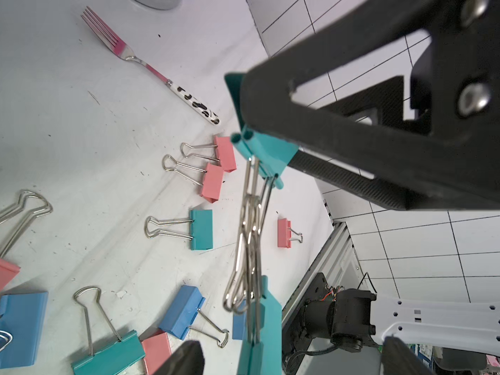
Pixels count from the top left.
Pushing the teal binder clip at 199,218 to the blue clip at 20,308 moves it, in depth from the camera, closer
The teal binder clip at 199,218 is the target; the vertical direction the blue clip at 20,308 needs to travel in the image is up.
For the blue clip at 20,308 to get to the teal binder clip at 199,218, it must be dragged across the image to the right.
